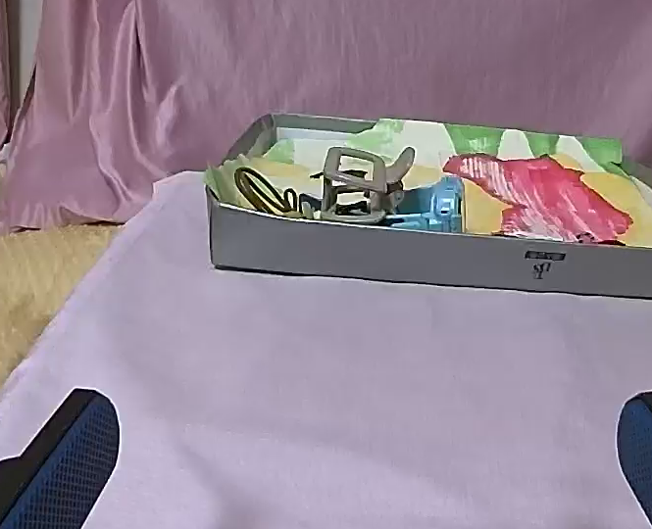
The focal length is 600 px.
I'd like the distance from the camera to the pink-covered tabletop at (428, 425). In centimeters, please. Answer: 22 cm.
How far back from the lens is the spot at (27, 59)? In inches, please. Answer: 51 in.
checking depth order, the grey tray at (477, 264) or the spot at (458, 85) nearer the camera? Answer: The grey tray at (477, 264).
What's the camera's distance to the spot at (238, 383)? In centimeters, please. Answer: 24 cm.
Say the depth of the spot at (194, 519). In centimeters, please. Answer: 17 cm.
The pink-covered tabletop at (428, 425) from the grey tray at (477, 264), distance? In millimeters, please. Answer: 122 mm.
